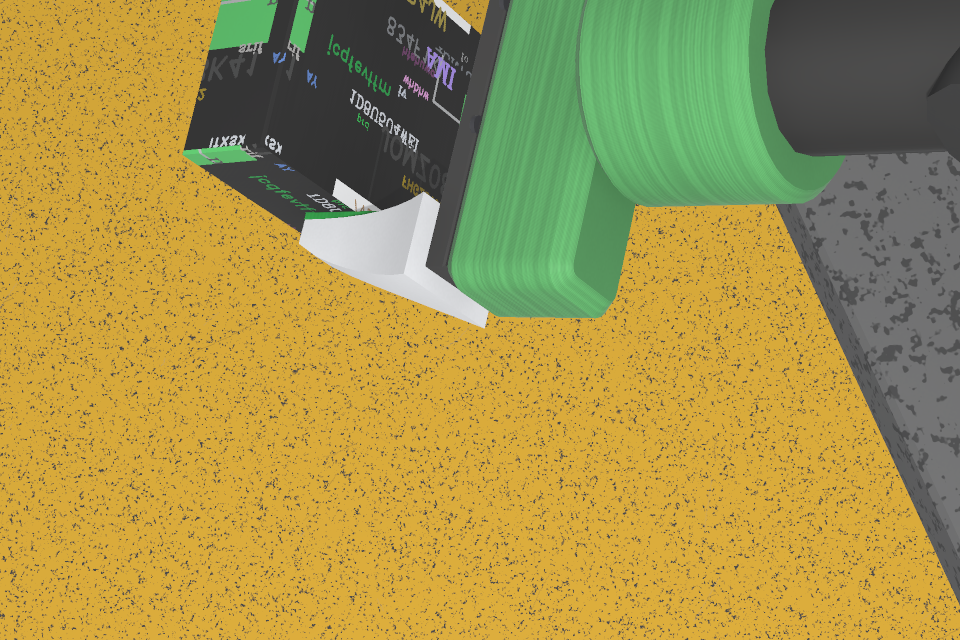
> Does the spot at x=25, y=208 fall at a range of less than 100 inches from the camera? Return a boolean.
True
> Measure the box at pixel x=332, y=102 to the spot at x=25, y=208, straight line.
33.9 inches
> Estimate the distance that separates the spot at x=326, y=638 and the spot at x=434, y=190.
29.8 inches
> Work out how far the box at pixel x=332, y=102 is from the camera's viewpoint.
20.5 inches
